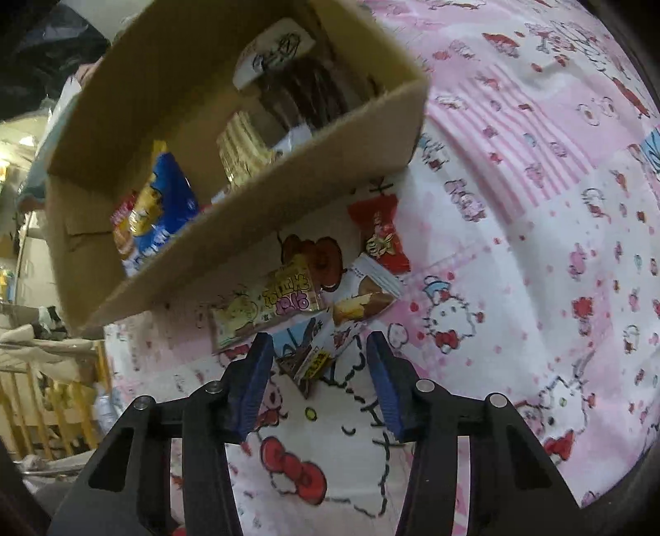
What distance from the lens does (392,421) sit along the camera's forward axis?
7.1cm

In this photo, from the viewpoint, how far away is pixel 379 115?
57mm

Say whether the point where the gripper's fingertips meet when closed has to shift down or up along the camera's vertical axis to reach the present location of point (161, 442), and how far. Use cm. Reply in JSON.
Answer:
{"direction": "down", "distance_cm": 1.8}

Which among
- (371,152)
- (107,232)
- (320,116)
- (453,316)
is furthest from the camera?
(107,232)

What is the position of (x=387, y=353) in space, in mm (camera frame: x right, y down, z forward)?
(28, 32, 98)

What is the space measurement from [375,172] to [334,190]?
0.077 ft

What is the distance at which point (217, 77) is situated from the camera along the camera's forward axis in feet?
0.53

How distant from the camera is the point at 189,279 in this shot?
0.582 ft

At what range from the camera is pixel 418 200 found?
0.424 feet

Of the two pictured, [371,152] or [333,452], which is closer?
[371,152]

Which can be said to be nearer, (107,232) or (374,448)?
(374,448)

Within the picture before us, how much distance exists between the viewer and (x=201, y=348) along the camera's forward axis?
0.18m

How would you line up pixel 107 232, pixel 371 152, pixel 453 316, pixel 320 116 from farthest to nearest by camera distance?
pixel 107 232, pixel 320 116, pixel 453 316, pixel 371 152

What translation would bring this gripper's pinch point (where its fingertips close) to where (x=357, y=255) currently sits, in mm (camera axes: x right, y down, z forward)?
(20, -47, 11)

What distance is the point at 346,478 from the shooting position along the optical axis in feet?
0.39

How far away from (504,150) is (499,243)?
54 mm

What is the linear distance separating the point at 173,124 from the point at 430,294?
0.26 meters

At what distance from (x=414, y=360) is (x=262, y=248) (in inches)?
4.70

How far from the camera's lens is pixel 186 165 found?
181mm

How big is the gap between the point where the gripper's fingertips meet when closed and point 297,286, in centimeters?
3.8

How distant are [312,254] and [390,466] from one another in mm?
137

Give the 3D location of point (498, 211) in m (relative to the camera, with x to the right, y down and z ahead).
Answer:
(0.092, -0.032, 0.105)

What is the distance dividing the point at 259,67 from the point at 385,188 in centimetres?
13.6

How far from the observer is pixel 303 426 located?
13.8 centimetres

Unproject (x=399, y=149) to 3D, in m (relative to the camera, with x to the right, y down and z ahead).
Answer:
(0.034, -0.053, 0.096)

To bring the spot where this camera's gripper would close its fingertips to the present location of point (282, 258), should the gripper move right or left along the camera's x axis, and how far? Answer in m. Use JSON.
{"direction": "left", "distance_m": 0.025}
